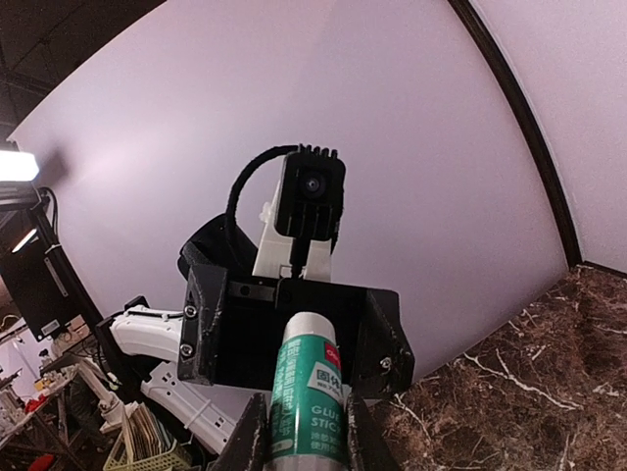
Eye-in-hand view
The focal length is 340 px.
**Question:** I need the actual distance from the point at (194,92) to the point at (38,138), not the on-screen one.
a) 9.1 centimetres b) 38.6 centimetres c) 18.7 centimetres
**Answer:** b

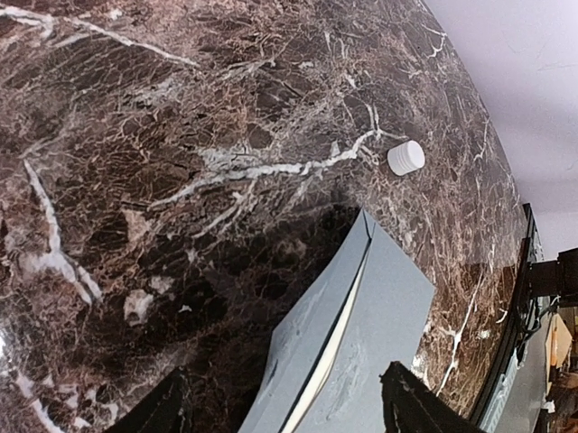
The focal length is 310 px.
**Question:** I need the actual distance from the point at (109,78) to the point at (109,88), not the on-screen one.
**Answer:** 0.7 centimetres

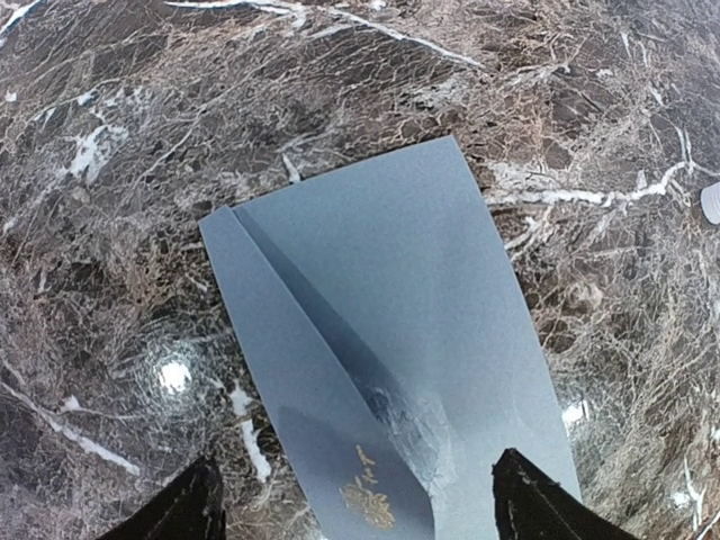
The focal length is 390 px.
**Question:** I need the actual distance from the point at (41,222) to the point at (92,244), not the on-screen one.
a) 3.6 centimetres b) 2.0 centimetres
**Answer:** a

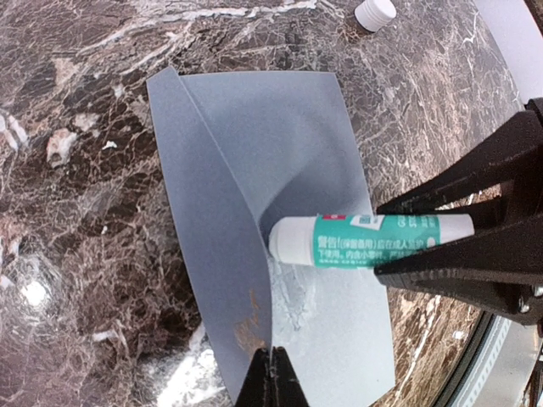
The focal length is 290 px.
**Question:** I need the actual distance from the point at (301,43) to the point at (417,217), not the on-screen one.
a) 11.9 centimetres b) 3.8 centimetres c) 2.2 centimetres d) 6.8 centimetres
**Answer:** a

